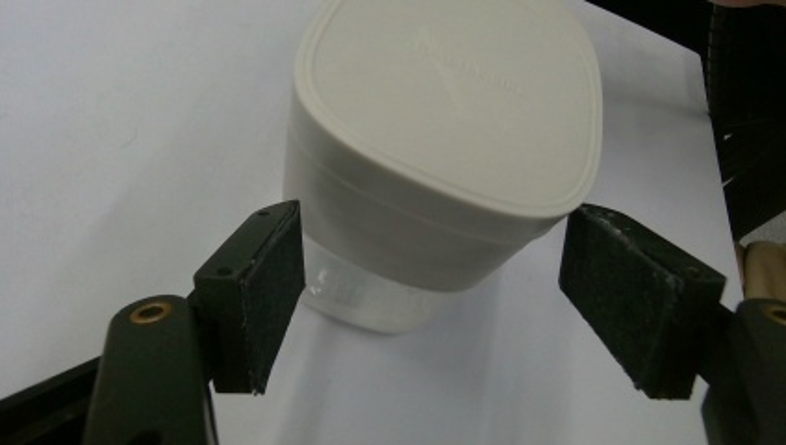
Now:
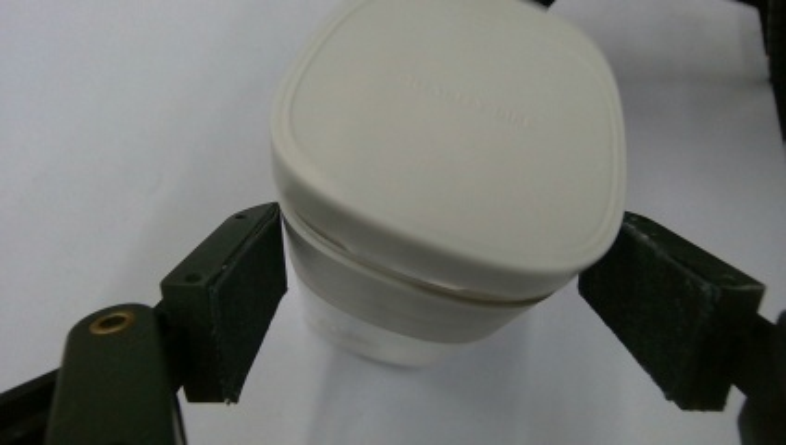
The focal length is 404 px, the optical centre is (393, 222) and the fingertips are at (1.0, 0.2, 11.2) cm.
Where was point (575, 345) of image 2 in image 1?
[536, 330]
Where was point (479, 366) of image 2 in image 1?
[448, 340]
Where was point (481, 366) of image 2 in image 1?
[450, 340]
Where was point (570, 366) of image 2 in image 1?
[530, 349]
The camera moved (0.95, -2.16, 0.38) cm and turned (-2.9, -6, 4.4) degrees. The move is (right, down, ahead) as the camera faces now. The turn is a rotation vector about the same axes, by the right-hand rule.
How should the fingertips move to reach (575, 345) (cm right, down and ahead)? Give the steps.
Match in image 1: (536, 330)
Lens distortion: small
Without the rotation = (536, 330) rotated by (2.9, 6, -4.4) degrees = (591, 299)
Parallax in y = 299 - 345 = -46 px
Pixels from centre = 299 - 222 = 77 px
Depth = (focal length * move down - pixels from centre * move ahead) / parallax = (404 * (-2.16) - 77 * 0.38) / (-46) = (-872.64 - 29.26) / (-46) = -901.9 / (-46) = 19.6 cm
Right of the camera = (x - centre x) * depth / focal length = (575 - 393) * 19.6 / 404 = 8.8 cm
Down from the camera = (y - centre y) * depth / focal length = (345 - 222) * 19.6 / 404 = 6.0 cm
Offset = (right, down, depth) - fingertips = (8.8, 6.0, 19.6) - (1.0, 0.2, 11.2) = (7.8, 5.8, 8.4) cm
Is that point where the fingertips would close? no
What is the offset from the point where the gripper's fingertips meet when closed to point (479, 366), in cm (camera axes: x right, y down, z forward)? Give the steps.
Match in image 1: (448, 340)
Lens distortion: small
Without the rotation = (448, 340) rotated by (2.9, 6, -4.4) degrees = (499, 314)
Parallax in y = 314 - 366 = -52 px
Pixels from centre = 314 - 222 = 92 px
Depth = (focal length * move down - pixels from centre * move ahead) / parallax = (404 * (-2.16) - 92 * 0.38) / (-52) = (-872.64 - 34.96) / (-52) = -907.6 / (-52) = 17.5 cm
Right of the camera = (x - centre x) * depth / focal length = (479 - 393) * 17.5 / 404 = 3.7 cm
Down from the camera = (y - centre y) * depth / focal length = (366 - 222) * 17.5 / 404 = 6.2 cm
Offset = (right, down, depth) - fingertips = (3.7, 6.2, 17.5) - (1.0, 0.2, 11.2) = (2.7, 6.0, 6.3) cm
Is that point where the fingertips would close? no
